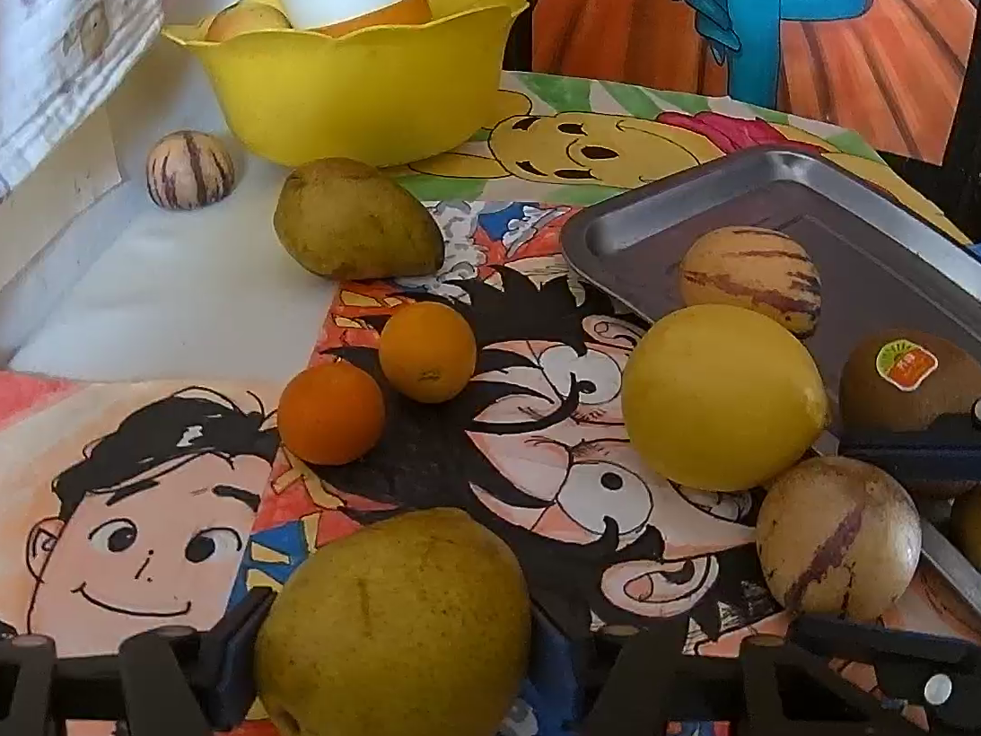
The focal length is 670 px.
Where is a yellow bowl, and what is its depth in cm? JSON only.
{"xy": [354, 95], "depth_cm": 30.7}
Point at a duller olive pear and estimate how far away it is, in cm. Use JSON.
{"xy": [356, 218], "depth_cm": 25.6}
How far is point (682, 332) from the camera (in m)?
0.171
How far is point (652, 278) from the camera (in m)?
0.266
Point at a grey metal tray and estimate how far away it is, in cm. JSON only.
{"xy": [839, 194], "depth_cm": 29.3}
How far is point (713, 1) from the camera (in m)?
0.557
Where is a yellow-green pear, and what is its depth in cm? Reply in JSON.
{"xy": [395, 647], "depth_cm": 10.9}
